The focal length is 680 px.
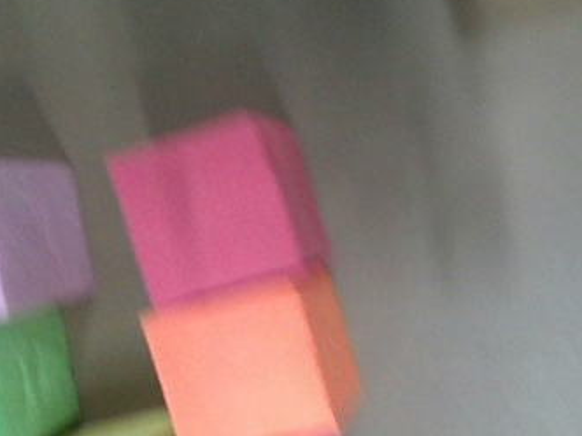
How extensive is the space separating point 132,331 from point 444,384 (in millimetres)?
148

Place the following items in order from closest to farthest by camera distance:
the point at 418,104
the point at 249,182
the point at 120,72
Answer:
the point at 249,182 → the point at 418,104 → the point at 120,72

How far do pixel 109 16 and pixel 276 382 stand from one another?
0.183m

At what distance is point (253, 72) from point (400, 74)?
0.065 m

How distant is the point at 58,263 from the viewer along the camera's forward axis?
0.308 meters

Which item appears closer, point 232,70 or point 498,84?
point 498,84

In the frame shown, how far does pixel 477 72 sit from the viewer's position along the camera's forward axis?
0.285 m

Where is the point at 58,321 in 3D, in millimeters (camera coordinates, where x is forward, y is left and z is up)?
(334, 108, -49)

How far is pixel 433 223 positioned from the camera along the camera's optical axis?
11.51 inches

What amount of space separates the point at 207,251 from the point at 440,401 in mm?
128

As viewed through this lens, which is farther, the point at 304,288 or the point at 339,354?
the point at 339,354

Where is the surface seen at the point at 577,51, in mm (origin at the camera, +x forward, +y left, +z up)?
(275, -120, 70)

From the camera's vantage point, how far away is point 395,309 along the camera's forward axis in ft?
0.978

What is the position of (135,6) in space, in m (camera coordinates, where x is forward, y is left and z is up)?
(0.320, 0.067, 0.093)

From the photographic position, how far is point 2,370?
0.290 metres

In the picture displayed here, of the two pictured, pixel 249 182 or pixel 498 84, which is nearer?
pixel 249 182

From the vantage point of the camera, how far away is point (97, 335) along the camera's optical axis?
1.096ft

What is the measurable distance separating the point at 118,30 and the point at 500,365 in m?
0.226

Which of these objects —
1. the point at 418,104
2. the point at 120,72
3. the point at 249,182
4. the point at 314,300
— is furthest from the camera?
the point at 120,72

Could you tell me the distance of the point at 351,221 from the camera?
30.1 centimetres

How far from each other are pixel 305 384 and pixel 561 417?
4.88 inches

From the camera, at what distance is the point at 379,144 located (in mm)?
296

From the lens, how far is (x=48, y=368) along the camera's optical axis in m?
0.320
